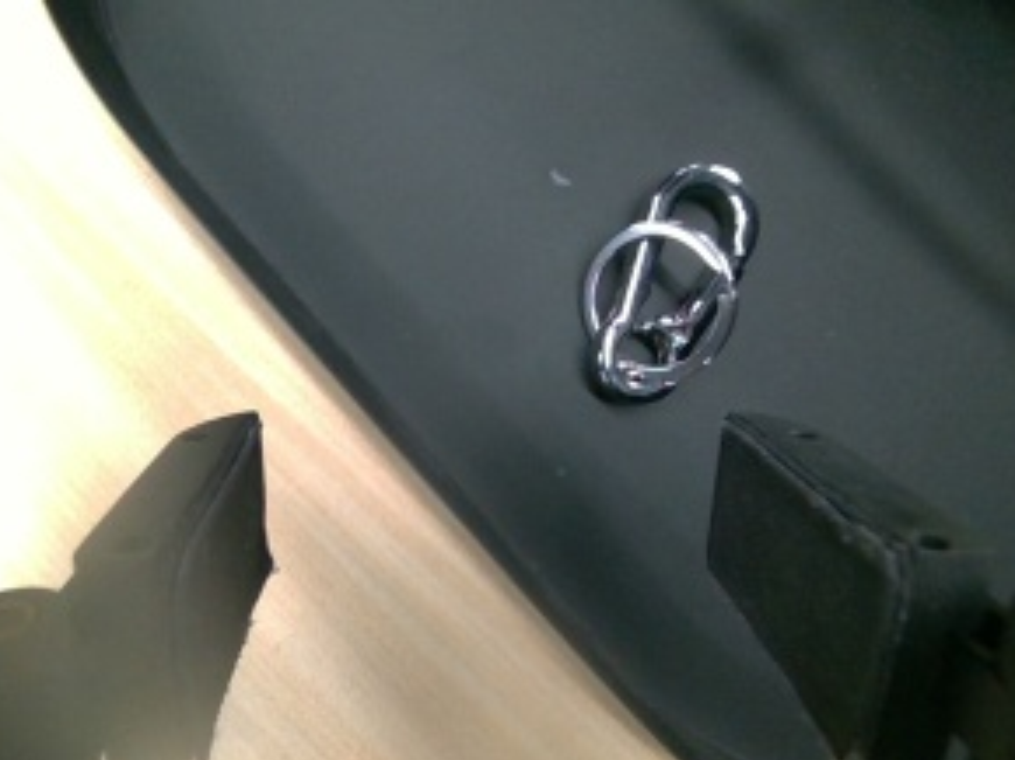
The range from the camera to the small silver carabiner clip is 0.156 metres.
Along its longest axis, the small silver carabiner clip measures 0.049 metres.
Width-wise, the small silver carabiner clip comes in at 0.030 metres.
